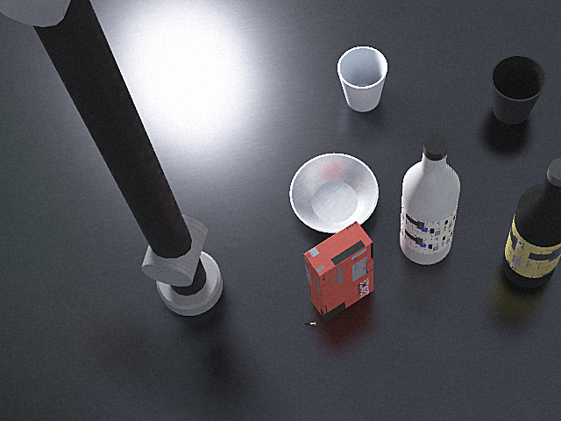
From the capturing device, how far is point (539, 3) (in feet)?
5.559

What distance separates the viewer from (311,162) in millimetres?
1566

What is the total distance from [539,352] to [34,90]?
0.910 meters

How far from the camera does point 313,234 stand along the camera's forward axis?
5.092 ft

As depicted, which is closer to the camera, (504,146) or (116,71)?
(116,71)

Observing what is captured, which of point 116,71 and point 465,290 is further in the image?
point 465,290

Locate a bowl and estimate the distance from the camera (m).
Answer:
(333, 192), 1.575 m

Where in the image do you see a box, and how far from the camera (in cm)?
(340,270), 135.8 cm

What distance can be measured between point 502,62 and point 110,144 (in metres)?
0.718

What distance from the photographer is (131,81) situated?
1.698 meters

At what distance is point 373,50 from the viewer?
62.14 inches

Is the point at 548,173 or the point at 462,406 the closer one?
the point at 548,173

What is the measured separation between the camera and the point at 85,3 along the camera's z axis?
2.950 feet

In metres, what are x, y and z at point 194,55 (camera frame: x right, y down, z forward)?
(-0.144, -0.258, 1.709)

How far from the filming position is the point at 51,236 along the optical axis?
158.9 centimetres

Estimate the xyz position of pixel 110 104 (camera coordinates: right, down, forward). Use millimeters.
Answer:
(-169, -105, 1019)

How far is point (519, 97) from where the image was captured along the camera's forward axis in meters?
1.618

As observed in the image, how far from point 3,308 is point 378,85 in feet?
2.166

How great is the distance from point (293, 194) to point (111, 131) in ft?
1.742
